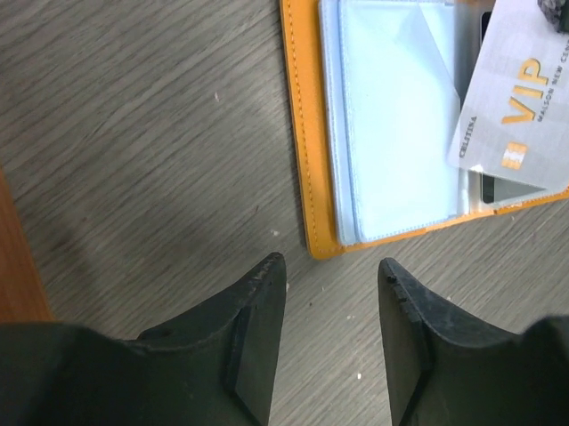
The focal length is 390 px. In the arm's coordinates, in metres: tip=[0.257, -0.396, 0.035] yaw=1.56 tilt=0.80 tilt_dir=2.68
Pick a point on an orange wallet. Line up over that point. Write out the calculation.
Orange wallet: at (301, 30)
Going straight down, the gripper lands at: (317, 253)
Gap right in the picture ≈ -0.008 m
Gap up in the picture ≈ 0.086 m
Picture right, in the arm's axes = (cos(yaw), sin(yaw)) = (cos(1.56), sin(1.56)) = (0.011, 1.000)
Picture up, in the arm's axes = (-sin(yaw), cos(yaw)) = (-1.000, 0.011)
Move = gap right * picture right + gap up * picture up = -0.008 * (0.011, 1.000) + 0.086 * (-1.000, 0.011) = (-0.086, -0.007) m
Goal = tip + move = (0.257, -0.396) + (-0.086, -0.007) = (0.171, -0.403) m
Length of the move = sqrt((-0.086)^2 + (-0.007)^2) = 0.086 m
Lined up before the move (within 0.02 m)? 0.086 >= 0.02, so no
